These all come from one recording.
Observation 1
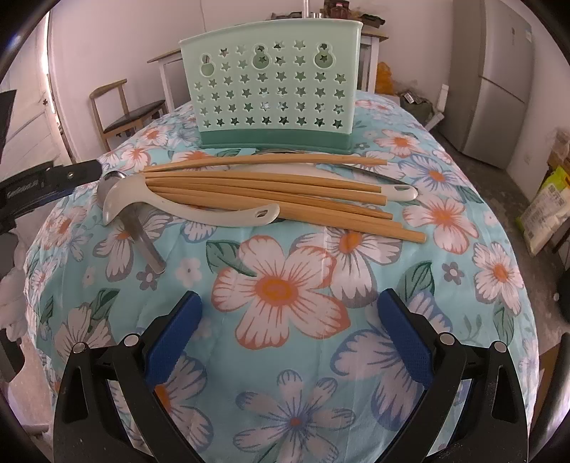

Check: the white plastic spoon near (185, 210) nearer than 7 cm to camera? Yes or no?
No
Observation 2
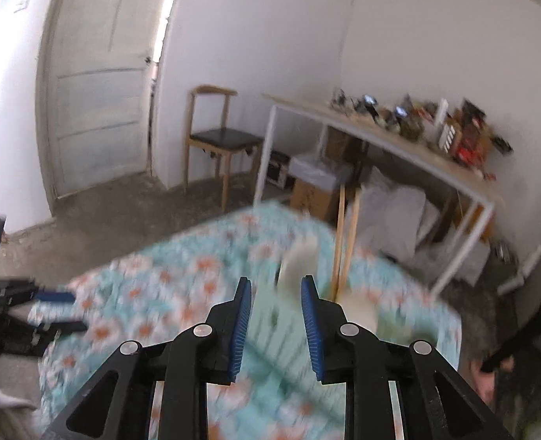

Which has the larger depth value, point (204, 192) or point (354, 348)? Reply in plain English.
Between point (204, 192) and point (354, 348), the one lying at greater depth is point (204, 192).
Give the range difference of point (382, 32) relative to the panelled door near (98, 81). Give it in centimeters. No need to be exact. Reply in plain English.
Point (382, 32) sits deeper in the scene than the panelled door near (98, 81), by 50 cm.
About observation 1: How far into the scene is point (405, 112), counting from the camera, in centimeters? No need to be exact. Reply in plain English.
The range from the camera to point (405, 112) is 31 cm.
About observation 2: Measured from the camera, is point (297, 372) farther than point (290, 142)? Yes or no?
No
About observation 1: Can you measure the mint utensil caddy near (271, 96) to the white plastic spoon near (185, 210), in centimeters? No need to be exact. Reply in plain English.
Between the mint utensil caddy near (271, 96) and the white plastic spoon near (185, 210), the distance is 13 cm.
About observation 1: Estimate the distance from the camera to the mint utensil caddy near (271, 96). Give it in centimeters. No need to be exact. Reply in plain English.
The mint utensil caddy near (271, 96) appears at a camera distance of 18 cm.
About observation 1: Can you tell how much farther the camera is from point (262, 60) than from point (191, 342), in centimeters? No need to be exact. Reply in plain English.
Point (262, 60) sits deeper in the scene than point (191, 342), by 7 cm.
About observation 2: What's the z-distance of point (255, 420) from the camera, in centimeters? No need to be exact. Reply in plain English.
Along the camera's viewing axis, point (255, 420) is 19 cm out.
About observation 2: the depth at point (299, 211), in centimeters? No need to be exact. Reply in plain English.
The distance between the lens and point (299, 211) is 138 cm.
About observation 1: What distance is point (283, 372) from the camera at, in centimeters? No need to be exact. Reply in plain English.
Measured from the camera, point (283, 372) is 8 cm away.
